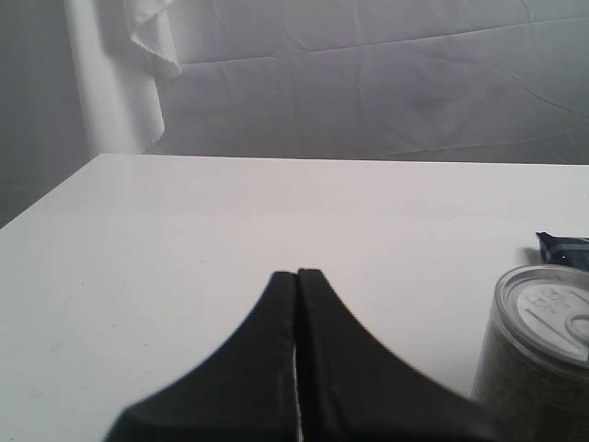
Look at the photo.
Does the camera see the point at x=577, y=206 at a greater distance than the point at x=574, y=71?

no

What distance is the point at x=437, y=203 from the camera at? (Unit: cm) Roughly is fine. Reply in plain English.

54 centimetres.

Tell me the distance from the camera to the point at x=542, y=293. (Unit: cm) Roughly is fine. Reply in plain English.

Depth: 23 centimetres.

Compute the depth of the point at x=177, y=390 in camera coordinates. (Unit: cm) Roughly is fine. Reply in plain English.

Its depth is about 6 centimetres.

